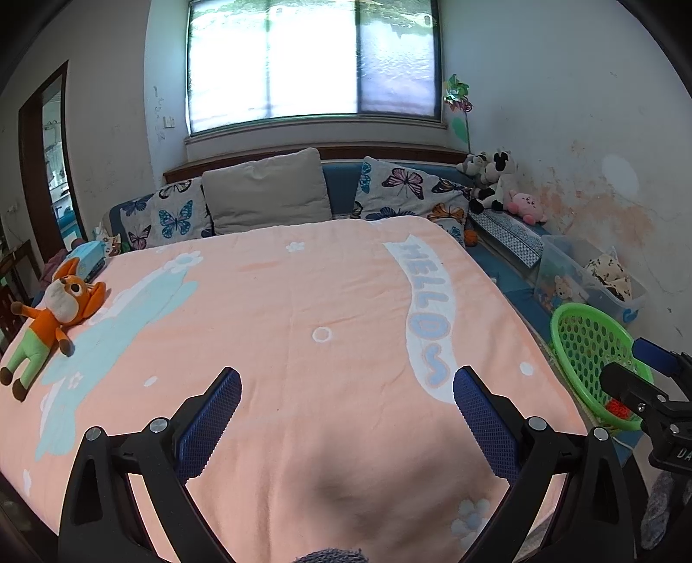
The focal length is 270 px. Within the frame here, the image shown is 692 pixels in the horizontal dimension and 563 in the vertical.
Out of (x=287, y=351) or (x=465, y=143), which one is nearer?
(x=287, y=351)

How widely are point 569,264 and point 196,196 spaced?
5.268ft

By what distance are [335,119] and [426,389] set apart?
196.4 centimetres

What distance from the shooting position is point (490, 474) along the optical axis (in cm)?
17.1

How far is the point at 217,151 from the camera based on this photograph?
163.7cm

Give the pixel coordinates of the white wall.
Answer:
[584,152]

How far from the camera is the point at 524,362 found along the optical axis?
0.275 meters

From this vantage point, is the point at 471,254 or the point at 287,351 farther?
the point at 471,254

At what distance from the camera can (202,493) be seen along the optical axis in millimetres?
158

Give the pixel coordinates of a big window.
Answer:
(314, 61)

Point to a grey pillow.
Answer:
(266, 191)

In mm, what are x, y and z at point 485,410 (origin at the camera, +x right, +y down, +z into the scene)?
(49, 41, 78)

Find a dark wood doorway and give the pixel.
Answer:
(48, 165)

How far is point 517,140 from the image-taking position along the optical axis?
103.3cm

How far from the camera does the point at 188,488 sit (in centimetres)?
15.9

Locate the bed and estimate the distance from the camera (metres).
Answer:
[303, 303], 0.382 metres

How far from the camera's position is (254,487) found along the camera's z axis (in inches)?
6.78

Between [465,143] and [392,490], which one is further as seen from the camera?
[465,143]

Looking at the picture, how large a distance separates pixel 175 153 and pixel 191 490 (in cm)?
202.1

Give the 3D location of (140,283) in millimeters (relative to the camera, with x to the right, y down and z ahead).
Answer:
(-436, -25, 444)

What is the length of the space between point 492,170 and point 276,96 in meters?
1.600

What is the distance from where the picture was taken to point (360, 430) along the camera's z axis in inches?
8.82
